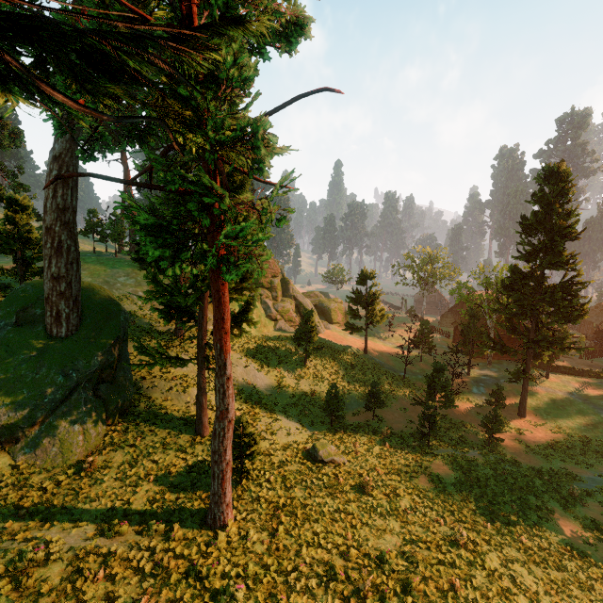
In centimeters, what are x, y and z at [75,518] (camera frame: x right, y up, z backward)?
(-820, -790, -1096)

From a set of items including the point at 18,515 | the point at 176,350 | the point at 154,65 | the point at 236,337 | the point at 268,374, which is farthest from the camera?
the point at 268,374

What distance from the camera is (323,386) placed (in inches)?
1176

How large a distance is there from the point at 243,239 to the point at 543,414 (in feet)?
124

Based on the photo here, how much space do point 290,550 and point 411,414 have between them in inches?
854

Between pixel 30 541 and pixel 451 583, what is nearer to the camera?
pixel 30 541

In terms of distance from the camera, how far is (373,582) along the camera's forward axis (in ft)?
34.2

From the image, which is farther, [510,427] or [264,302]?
[264,302]

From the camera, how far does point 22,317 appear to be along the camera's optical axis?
16125 millimetres

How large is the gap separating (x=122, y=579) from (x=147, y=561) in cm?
87

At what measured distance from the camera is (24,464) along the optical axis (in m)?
12.3

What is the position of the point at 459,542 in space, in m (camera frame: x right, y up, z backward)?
(7.06, -10.77, -13.48)

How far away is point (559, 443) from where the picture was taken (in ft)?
89.8

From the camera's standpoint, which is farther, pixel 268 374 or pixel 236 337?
pixel 268 374

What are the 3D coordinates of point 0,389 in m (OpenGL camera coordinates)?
(-12.97, -3.80, -12.99)

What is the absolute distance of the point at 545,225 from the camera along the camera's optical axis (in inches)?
1081

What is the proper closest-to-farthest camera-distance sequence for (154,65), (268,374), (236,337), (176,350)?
1. (154,65)
2. (236,337)
3. (176,350)
4. (268,374)

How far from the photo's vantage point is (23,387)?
13359 mm

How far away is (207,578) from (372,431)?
17505 mm

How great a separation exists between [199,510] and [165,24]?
17.7 metres

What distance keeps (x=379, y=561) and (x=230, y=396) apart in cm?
861

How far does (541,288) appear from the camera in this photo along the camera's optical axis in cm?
2877

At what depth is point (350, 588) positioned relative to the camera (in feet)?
33.1
